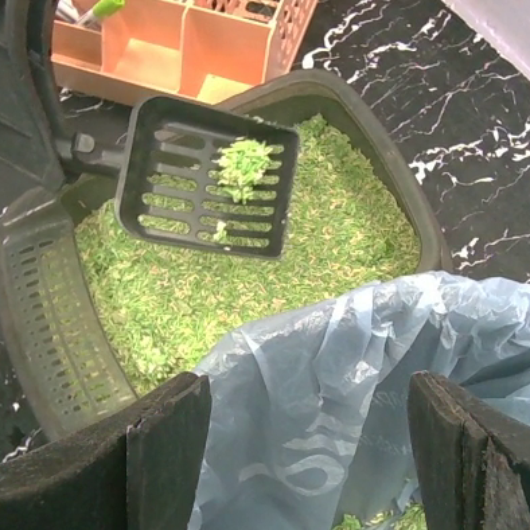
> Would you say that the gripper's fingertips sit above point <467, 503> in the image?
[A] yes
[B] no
[A] yes
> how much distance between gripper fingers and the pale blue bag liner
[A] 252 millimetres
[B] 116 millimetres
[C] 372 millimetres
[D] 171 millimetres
[B] 116 millimetres
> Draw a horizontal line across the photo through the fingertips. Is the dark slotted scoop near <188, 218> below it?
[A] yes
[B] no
[B] no
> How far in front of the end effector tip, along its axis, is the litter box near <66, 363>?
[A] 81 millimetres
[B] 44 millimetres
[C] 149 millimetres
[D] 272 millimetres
[C] 149 millimetres
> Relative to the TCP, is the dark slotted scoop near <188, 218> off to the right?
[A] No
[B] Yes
[A] No
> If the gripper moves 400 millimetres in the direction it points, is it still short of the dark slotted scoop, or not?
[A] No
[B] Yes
[A] No
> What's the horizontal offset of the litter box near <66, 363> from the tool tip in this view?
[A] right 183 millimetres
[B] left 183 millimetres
[B] left 183 millimetres
